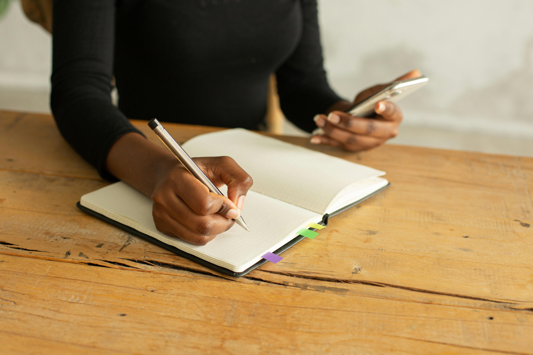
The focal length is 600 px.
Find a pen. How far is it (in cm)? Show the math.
Position in the image: (188, 163)
Edges: (150, 121), (249, 230)
Apparent size = √((249 - 150)² + (230 - 121)²) = 147 px
Actual size ≈ 12.9 cm
Distance from the camera = focal length × actual size / apparent size = 600 × 12.9 / 147 = 52.7 cm
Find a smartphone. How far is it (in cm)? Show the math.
Position in the image: (384, 94)
Edges: (312, 133), (427, 77)
Apparent size = √((427 - 312)² + (133 - 77)²) = 128 px
Actual size ≈ 15.6 cm
Distance from the camera = focal length × actual size / apparent size = 600 × 15.6 / 128 = 73.1 cm
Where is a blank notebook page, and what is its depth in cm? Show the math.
Position in the image: (227, 243)
Edges: (82, 205), (319, 220)
Apparent size = √((319 - 82)² + (220 - 205)²) = 237 px
Actual size ≈ 22.6 cm
Distance from the camera = focal length × actual size / apparent size = 600 × 22.6 / 237 = 57.2 cm
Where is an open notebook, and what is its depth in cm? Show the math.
Position in the image: (265, 203)
Edges: (80, 207), (385, 179)
Apparent size = √((385 - 80)² + (207 - 179)²) = 306 px
Actual size ≈ 31.5 cm
Distance from the camera = focal length × actual size / apparent size = 600 × 31.5 / 306 = 61.8 cm
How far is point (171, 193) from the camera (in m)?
0.54
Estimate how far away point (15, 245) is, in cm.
54.5
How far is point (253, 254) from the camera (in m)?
0.52
